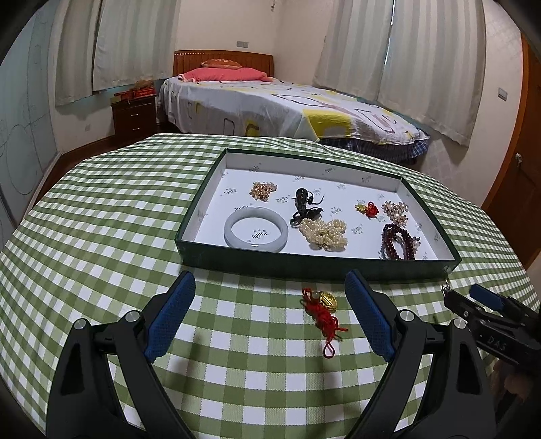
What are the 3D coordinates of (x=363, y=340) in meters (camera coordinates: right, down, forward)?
(0.079, 0.105, 0.144)

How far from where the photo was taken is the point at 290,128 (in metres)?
0.57

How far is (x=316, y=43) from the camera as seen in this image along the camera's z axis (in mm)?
1708

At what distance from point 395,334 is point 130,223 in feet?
0.90

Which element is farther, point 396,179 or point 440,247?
point 396,179

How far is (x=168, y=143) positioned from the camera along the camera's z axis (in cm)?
40.9

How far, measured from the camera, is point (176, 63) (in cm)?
163.9

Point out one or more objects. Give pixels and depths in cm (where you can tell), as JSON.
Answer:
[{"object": "jade bangle", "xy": [255, 229]}, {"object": "bed", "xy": [286, 108], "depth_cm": 56.3}, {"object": "red-cord gold charm", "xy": [323, 308]}, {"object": "nightstand", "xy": [134, 113], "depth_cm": 147.7}, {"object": "dark green tray", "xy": [305, 265], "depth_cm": 17.5}, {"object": "green-and-white checked cloth", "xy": [101, 220], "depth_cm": 21.2}]

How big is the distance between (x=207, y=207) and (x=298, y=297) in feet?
0.50

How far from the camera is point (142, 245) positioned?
195 millimetres

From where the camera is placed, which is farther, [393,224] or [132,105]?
[132,105]

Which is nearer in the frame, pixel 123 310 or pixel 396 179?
pixel 123 310

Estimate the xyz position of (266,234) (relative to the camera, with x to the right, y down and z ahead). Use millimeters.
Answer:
(-4, 19, 230)

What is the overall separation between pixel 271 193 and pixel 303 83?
2440 millimetres

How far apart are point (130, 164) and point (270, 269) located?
13.90 inches

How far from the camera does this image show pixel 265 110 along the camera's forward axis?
63.2 cm

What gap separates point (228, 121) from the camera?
821mm

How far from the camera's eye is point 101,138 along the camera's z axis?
1624mm
